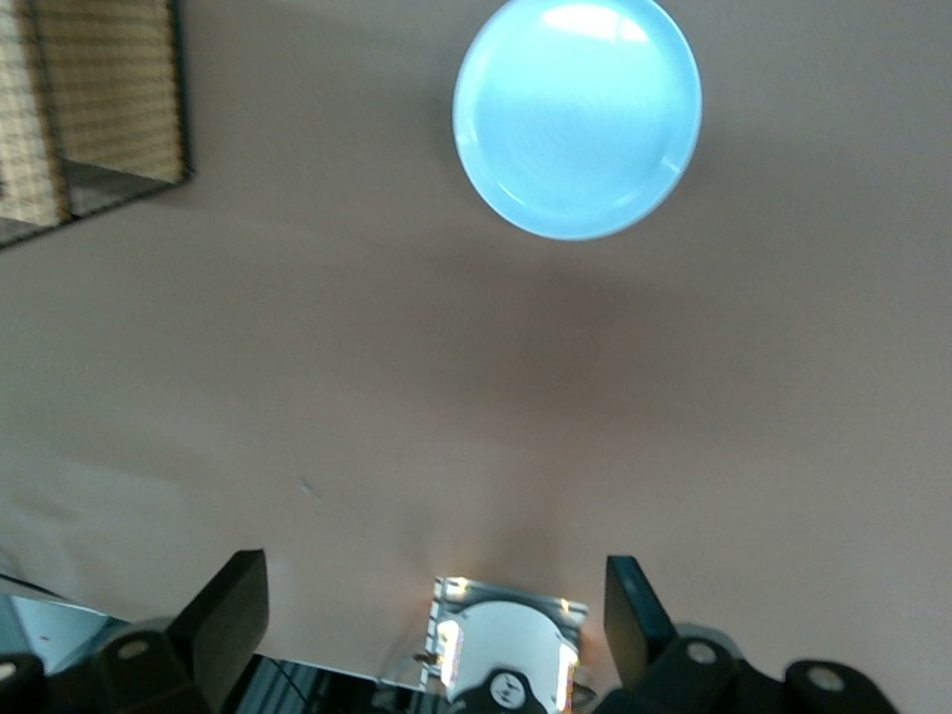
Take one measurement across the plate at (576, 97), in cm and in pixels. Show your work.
Actual size: about 18.8 cm
Edge pixels: (454, 119), (699, 119)
Size in pixels = 699 - 454 = 245 px
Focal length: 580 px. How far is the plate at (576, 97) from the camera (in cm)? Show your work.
Depth = focal length * actual size / size in pixels = 580 * 18.8 / 245 = 44.5 cm
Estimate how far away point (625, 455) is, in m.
0.607
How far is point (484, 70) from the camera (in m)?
0.441
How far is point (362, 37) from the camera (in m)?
0.448
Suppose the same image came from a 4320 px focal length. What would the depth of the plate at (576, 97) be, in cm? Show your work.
Depth = focal length * actual size / size in pixels = 4320 * 18.8 / 245 = 331.5 cm
